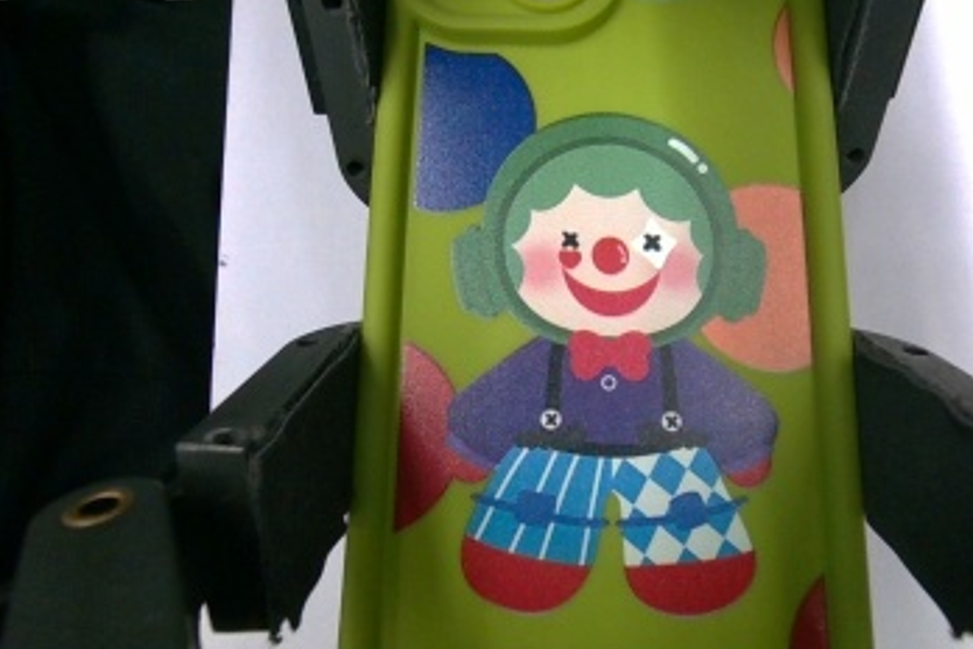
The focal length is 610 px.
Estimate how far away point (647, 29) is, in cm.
9.1
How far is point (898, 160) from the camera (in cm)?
19.5
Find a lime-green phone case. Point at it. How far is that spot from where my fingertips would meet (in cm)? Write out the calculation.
Where the fingertips would meet: pixel (587, 348), depth ≈ 11.2 cm
Lime-green phone case: pixel (608, 493), depth ≈ 7.7 cm
Forward = object depth - fingertip depth = 7.7 - 11.2 = -3.5 cm
Right of the fingertips ≈ 0.0 cm
Down from the fingertips ≈ 1.6 cm
Total distance = √(forward² + right² + down²) = √((-3.5)² + 0.0² + 1.6²) = 3.8 cm
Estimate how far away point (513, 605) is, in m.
0.07
